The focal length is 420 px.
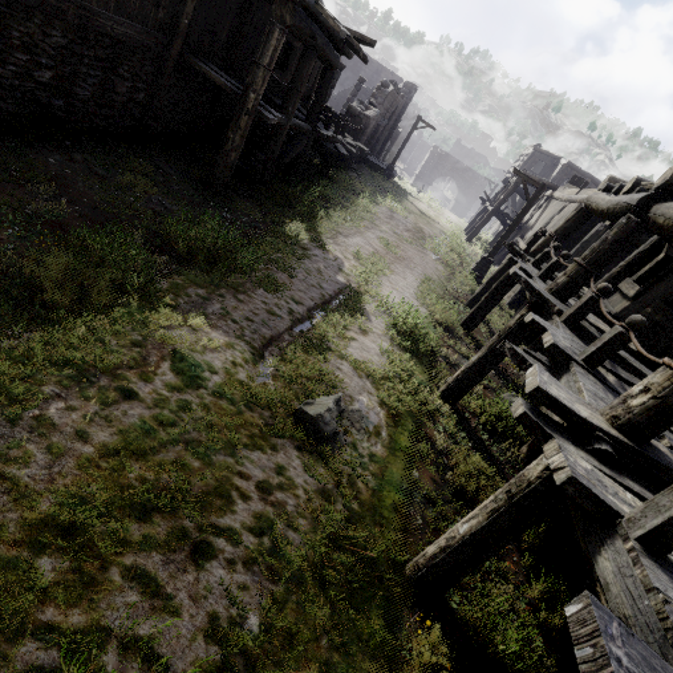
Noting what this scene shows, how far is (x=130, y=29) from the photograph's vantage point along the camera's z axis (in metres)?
8.76

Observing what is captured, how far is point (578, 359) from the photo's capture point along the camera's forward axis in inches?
189

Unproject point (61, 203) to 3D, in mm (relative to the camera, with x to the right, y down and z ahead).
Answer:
(-4227, -2072, 6907)

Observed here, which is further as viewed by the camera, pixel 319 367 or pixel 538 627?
pixel 319 367

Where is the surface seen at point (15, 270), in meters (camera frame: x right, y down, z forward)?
(-3.89, -0.82, 5.50)

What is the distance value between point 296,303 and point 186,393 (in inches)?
141

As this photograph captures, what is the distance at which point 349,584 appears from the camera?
424 centimetres

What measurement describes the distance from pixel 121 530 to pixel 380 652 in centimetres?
251

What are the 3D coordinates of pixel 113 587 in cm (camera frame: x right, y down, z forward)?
(-161, 183, 330)

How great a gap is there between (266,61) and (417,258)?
332 inches

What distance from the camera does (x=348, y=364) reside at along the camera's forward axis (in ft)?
24.4

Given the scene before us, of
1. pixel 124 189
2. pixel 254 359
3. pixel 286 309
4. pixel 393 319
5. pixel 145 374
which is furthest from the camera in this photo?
pixel 393 319

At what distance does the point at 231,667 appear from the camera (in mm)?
3208

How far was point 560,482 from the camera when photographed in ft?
8.90

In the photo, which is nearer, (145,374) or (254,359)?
(145,374)

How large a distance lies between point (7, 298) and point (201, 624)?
409 cm

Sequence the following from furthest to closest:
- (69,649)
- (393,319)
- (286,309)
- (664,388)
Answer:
(393,319), (286,309), (664,388), (69,649)

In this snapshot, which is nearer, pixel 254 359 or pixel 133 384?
pixel 133 384

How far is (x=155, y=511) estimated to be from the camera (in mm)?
3885

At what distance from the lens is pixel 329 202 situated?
16.5 meters

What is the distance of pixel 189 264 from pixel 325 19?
7.56 m

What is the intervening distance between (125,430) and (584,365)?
4970 millimetres

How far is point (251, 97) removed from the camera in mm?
10007
